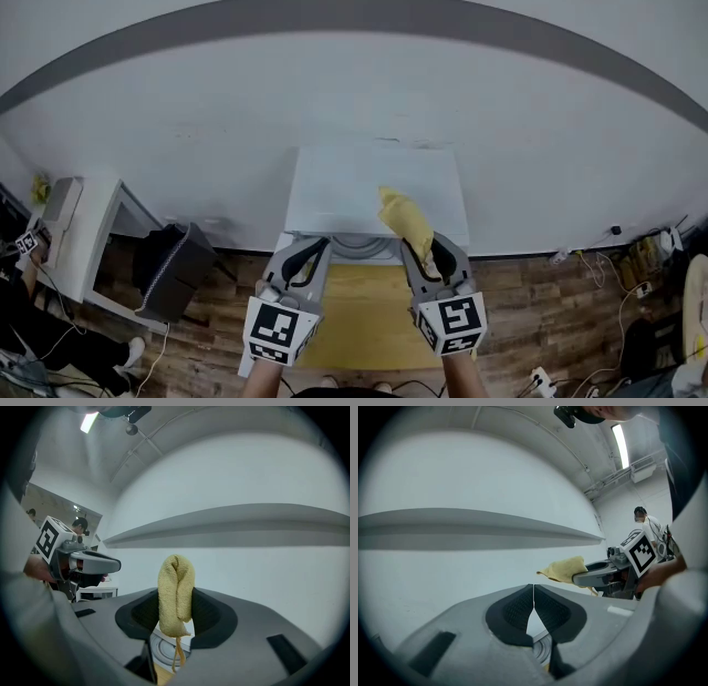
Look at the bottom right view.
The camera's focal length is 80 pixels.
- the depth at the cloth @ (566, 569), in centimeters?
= 19.3
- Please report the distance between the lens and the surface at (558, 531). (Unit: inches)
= 34.0
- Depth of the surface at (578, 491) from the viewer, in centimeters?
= 180.5
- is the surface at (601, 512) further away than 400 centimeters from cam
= nope
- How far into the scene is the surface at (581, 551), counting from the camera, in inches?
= 46.0
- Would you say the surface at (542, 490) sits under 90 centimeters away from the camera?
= yep
